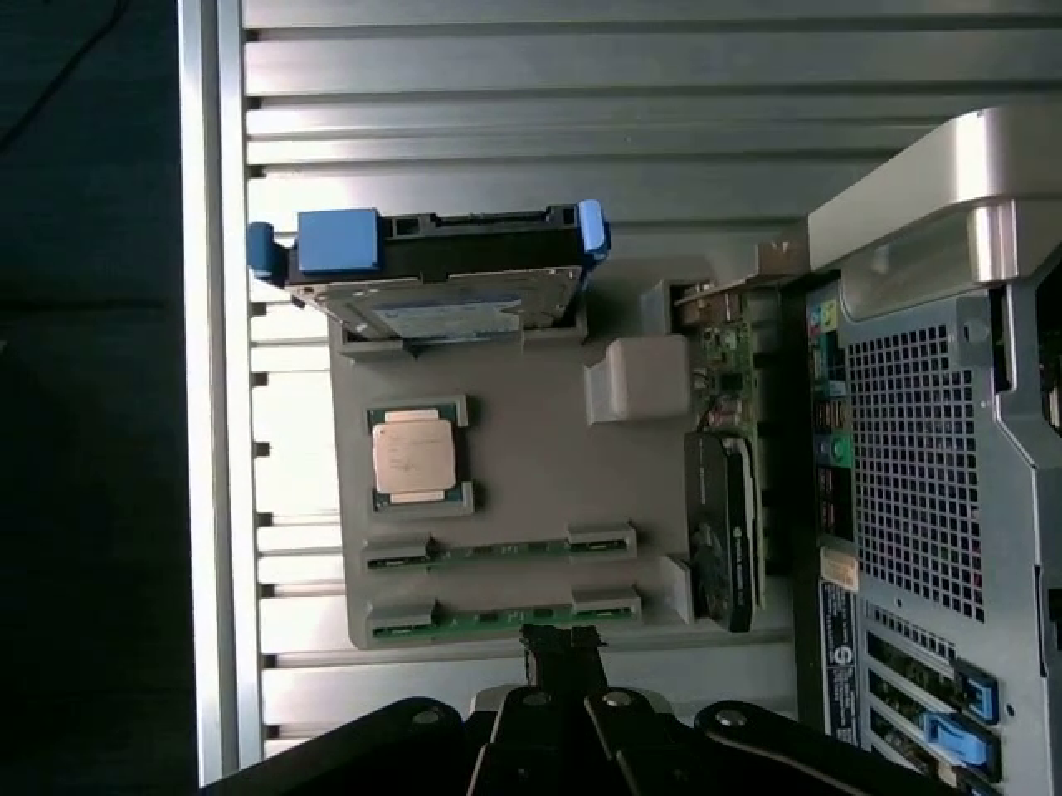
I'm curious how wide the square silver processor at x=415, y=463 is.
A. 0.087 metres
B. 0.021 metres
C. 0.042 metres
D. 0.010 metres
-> C
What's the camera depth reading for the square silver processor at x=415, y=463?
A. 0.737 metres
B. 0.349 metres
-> B
